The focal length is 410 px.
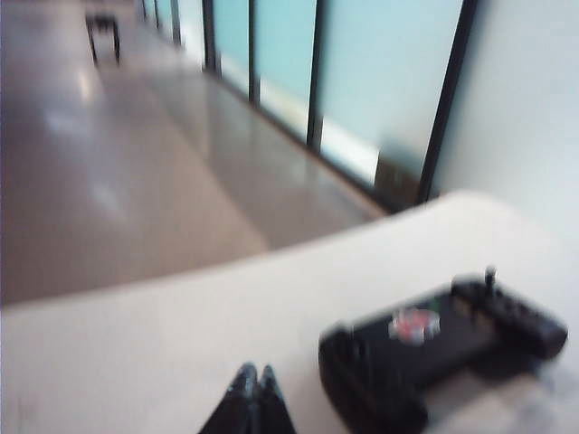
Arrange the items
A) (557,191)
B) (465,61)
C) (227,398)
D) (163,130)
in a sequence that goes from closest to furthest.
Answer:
(227,398) → (557,191) → (465,61) → (163,130)

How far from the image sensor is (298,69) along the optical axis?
2.495 metres

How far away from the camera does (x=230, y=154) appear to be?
2.454m

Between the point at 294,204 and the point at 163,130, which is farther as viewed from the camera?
the point at 163,130

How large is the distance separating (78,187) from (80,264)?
0.616 m

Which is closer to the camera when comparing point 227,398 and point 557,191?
point 227,398

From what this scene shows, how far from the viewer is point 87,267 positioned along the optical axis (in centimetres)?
146.1

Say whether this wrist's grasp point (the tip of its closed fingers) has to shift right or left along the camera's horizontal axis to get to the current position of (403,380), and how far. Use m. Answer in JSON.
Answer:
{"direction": "right", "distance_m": 0.093}

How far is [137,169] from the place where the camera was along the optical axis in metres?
2.156

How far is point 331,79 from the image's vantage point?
2181 millimetres

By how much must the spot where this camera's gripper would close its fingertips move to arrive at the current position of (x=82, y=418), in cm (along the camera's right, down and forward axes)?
(-15.4, 11.5, 21.9)

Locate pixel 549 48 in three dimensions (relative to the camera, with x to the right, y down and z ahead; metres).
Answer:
(0.679, -0.457, 1.106)

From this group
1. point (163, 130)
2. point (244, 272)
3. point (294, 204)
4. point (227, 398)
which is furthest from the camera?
point (163, 130)

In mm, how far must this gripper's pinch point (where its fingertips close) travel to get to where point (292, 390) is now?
277

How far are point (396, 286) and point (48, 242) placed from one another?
4.943ft

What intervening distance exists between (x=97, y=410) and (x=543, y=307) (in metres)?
0.464

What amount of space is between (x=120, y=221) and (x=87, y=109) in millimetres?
1533

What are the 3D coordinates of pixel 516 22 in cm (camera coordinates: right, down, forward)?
(62.6, -56.1, 117.8)

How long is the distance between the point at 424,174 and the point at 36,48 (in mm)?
3827

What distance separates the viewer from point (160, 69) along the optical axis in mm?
3751

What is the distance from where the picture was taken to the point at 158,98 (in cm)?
316.7

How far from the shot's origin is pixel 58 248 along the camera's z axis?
5.043 ft

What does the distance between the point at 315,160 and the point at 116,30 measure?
308.5 cm

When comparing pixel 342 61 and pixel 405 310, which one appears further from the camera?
pixel 342 61

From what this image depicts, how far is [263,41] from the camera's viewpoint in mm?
2847

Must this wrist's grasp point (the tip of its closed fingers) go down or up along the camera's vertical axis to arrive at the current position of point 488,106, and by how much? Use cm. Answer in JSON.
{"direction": "up", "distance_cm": 39.6}

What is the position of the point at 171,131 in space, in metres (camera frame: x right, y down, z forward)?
(-0.811, -0.559, 2.658)
